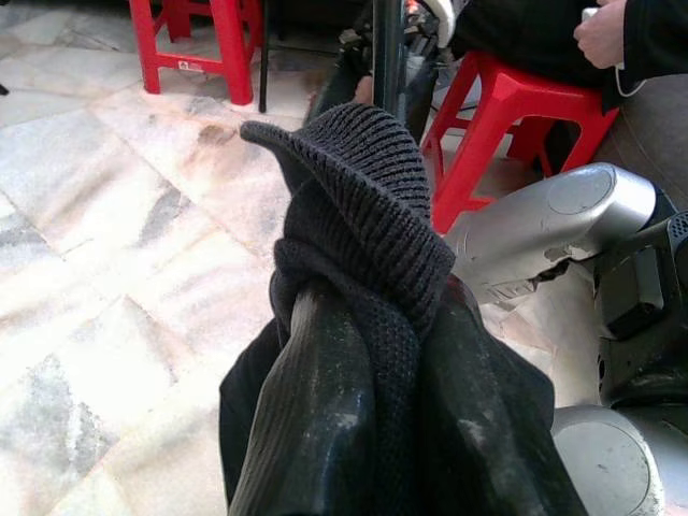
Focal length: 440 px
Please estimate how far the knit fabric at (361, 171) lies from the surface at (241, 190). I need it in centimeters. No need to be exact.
117
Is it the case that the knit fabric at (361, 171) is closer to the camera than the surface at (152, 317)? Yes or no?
yes
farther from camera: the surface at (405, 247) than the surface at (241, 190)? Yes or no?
no
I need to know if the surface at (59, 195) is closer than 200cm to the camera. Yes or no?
yes
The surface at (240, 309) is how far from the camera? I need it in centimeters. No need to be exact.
99
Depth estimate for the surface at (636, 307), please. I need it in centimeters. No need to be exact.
27
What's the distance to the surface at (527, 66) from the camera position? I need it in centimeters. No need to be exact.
84
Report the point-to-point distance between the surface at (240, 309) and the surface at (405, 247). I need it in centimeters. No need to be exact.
97
